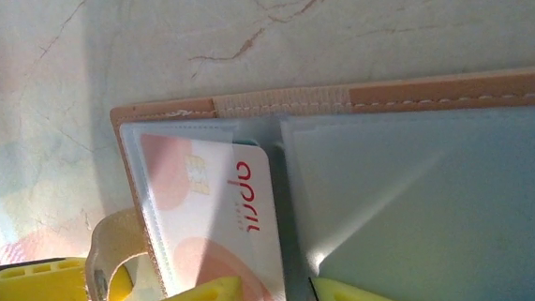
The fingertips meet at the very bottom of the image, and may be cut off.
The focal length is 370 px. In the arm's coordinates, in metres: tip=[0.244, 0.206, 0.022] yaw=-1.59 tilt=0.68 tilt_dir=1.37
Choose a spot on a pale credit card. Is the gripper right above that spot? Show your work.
Pale credit card: pixel (229, 213)
Where the gripper would land: (281, 291)
Gap right in the picture ≈ -0.018 m
Gap up in the picture ≈ 0.018 m
Picture right, in the arm's axes = (cos(yaw), sin(yaw)) = (cos(-1.59), sin(-1.59)) = (-0.019, -1.000)
Picture up, in the arm's axes = (-sin(yaw), cos(yaw)) = (1.000, -0.019)
Move = gap right × picture right + gap up × picture up = -0.018 × (-0.019, -1.000) + 0.018 × (1.000, -0.019) = (0.018, 0.018) m
New position = tip + move = (0.244, 0.206) + (0.018, 0.018) = (0.262, 0.224) m
Distance to move = √(0.018² + 0.018²) = 0.025 m
Lined up (within 0.02 m)? 0.025 ≥ 0.02, so no
